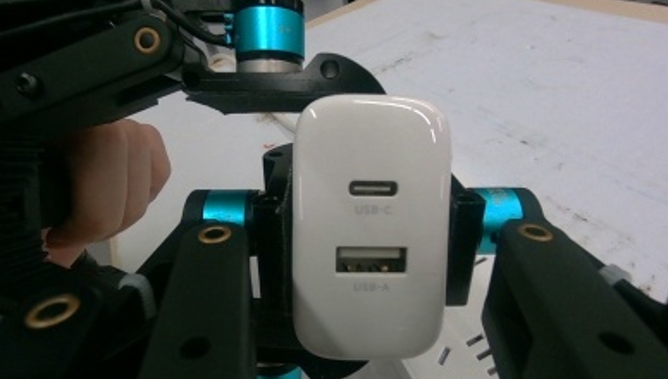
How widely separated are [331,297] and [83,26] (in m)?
0.074

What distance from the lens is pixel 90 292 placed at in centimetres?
5.8

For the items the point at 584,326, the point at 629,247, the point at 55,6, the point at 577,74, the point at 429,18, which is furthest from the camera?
the point at 429,18

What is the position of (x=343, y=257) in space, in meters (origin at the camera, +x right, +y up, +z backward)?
(0.002, -0.013, -0.072)

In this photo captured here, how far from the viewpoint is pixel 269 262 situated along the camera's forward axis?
0.272 ft

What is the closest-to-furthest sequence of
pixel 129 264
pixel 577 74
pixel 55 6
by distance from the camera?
1. pixel 55 6
2. pixel 129 264
3. pixel 577 74

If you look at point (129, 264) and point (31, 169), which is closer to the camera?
point (31, 169)

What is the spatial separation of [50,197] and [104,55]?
0.062 m

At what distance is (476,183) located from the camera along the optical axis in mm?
254

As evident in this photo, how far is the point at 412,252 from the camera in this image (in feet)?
0.241

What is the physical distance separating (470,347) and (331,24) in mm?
483

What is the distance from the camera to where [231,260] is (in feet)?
0.216

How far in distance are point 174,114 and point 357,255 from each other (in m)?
0.420

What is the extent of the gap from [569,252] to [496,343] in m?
0.023

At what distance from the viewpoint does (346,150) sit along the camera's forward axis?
6.9 centimetres

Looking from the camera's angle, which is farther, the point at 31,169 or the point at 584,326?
the point at 31,169

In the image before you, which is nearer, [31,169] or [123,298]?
[123,298]

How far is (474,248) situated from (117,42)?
0.086m

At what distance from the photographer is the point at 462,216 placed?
0.086m

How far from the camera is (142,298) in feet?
0.224

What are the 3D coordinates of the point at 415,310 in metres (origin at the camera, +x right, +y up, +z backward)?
(0.017, -0.025, -0.076)

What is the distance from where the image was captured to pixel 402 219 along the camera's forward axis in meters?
0.072

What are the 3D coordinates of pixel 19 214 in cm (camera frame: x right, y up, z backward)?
(-7.7, -0.6, -8.9)
